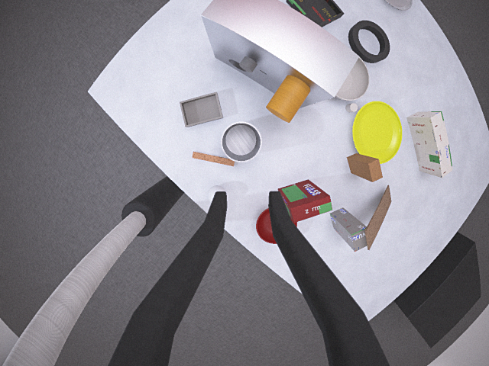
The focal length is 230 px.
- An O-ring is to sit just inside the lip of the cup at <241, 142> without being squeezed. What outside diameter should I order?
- about 7 centimetres
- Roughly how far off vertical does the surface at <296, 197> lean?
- about 0 deg
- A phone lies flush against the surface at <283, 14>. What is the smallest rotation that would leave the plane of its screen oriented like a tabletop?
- about 0 deg
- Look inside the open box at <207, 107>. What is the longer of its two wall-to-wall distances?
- about 7 centimetres
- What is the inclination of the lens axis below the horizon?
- about 77 deg
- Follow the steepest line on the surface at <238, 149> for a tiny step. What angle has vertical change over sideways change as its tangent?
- about 0 deg
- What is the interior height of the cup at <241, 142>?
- about 8 centimetres
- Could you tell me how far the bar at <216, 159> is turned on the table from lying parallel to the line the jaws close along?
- about 13 deg
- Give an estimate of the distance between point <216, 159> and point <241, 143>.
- about 6 centimetres
